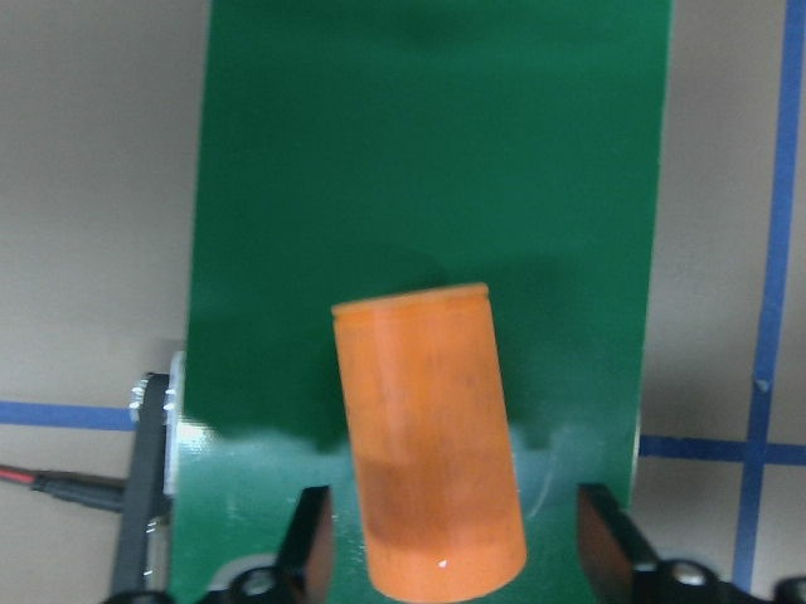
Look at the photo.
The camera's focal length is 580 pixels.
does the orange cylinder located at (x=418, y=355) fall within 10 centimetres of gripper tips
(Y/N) Y
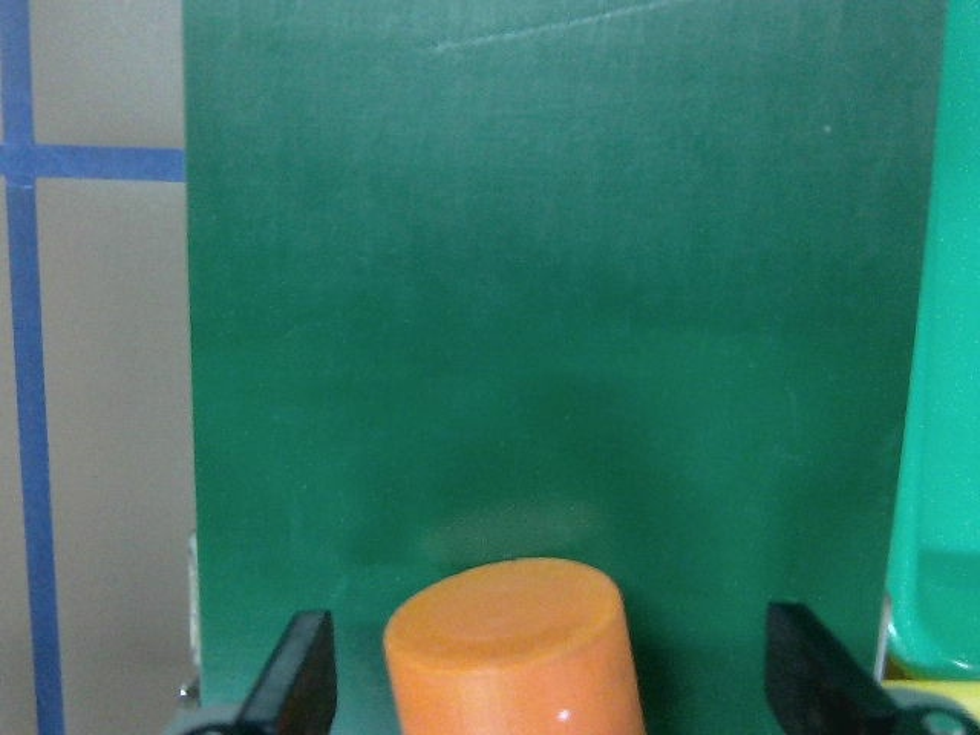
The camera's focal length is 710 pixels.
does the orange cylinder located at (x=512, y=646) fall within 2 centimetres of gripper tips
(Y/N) N
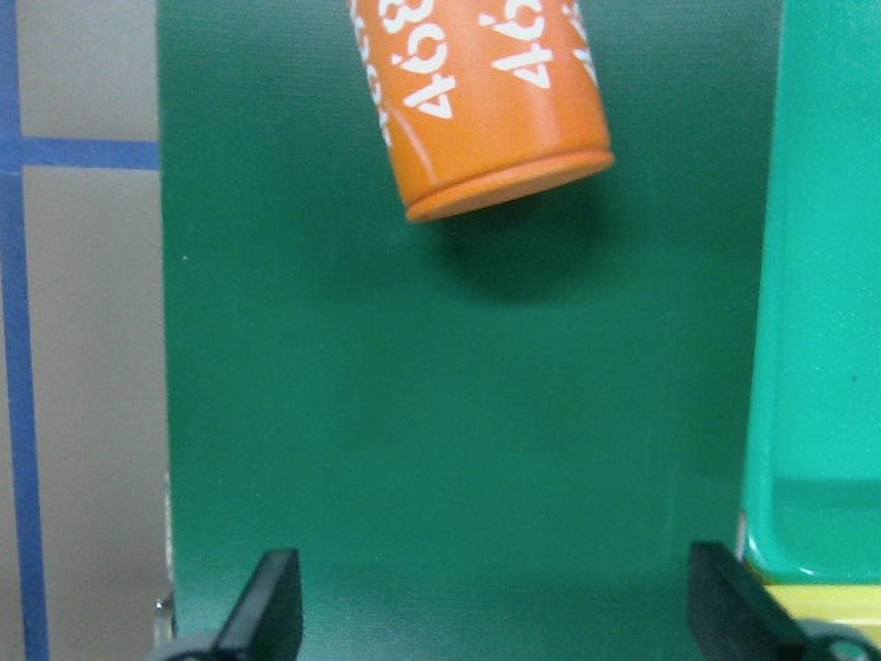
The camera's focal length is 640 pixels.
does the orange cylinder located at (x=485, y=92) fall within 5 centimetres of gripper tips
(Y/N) N
